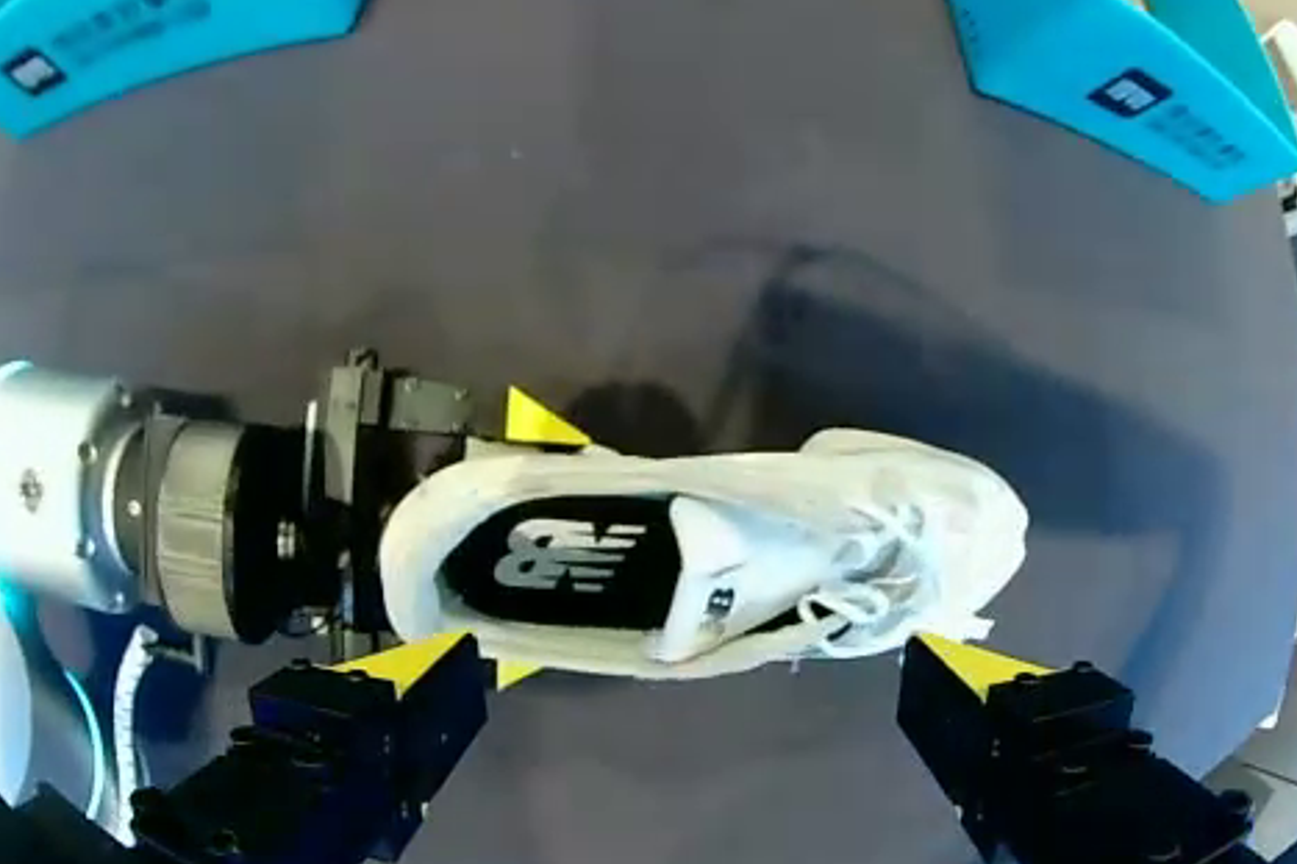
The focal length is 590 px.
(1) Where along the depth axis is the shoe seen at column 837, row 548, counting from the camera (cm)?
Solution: 20.3 centimetres.
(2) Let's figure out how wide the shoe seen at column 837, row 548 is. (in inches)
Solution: 2.8 inches.
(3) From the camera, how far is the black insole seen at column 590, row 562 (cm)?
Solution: 23.0 centimetres.
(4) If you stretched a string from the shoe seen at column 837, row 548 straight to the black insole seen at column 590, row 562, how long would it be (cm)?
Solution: 9.8 centimetres.
